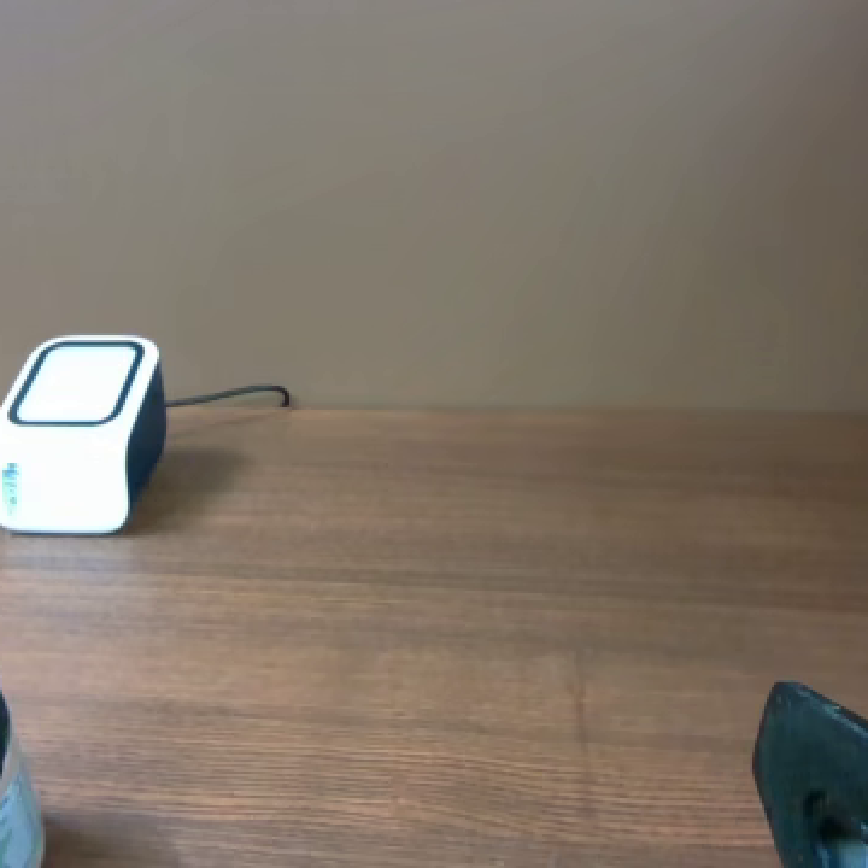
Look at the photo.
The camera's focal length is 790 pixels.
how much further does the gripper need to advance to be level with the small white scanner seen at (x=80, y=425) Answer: 35.7 cm.
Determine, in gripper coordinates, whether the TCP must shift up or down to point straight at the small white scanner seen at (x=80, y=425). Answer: Down.
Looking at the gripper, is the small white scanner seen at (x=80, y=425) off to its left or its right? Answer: Left.
